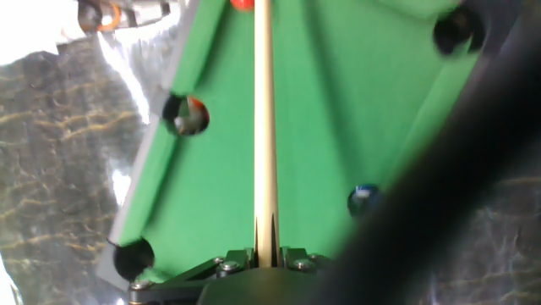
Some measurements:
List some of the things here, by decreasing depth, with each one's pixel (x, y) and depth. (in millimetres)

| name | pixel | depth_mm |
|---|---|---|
| dark blue billiard ball | [361, 201] | 323 |
| green mini pool table | [363, 86] | 307 |

